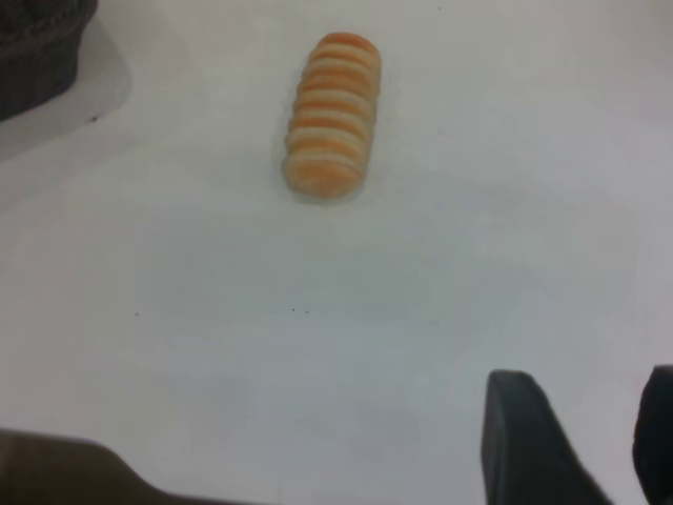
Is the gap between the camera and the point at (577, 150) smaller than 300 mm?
nope
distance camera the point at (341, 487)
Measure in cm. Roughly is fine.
40 cm
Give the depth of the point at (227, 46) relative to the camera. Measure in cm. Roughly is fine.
54 cm
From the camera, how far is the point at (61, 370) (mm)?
415 mm
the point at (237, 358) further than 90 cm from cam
nope
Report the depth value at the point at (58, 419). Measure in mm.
402 mm
